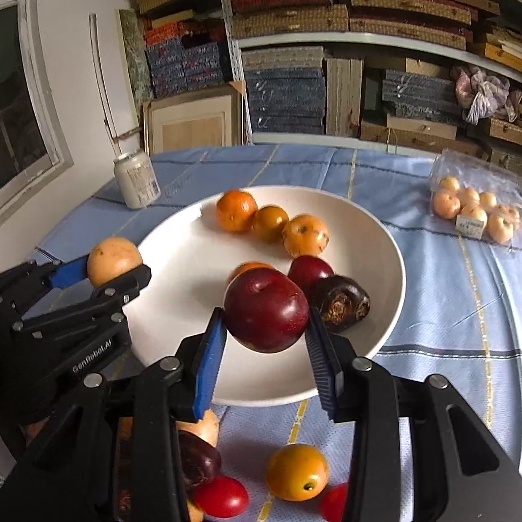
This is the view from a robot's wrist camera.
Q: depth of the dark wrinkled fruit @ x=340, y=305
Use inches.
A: 6.9 in
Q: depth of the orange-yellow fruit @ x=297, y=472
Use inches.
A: 3.9 in
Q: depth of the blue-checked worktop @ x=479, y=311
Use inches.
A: 7.2 in
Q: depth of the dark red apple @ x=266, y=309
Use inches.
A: 4.0 in
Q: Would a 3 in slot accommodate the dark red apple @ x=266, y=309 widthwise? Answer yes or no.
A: yes
